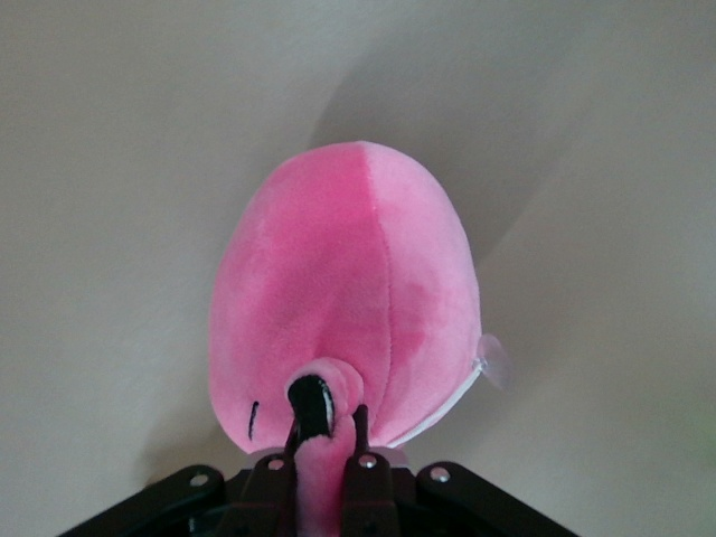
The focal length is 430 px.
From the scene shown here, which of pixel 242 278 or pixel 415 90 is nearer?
pixel 242 278

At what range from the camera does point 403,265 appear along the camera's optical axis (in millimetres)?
173

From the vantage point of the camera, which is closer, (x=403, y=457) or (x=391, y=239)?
(x=403, y=457)

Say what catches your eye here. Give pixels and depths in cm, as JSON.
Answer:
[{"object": "pink toy", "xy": [348, 303], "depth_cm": 16.9}]

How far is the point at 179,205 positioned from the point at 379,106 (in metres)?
0.16

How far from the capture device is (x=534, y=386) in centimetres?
38.4

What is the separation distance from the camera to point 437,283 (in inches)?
7.04

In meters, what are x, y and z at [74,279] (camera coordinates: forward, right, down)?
(0.334, -0.223, 0.007)

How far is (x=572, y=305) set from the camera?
35.0 cm

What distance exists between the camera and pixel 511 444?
16.27 inches

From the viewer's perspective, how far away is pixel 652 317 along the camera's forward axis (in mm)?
356

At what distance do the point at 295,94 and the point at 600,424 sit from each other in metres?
0.39

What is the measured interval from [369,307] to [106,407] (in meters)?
0.34

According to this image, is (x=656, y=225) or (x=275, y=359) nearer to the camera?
(x=275, y=359)

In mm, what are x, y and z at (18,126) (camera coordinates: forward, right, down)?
(287, -229, -96)

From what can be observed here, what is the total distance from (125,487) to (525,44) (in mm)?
519

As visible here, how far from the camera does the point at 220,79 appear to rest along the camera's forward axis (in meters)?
0.28

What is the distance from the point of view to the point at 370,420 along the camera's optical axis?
7.04 inches
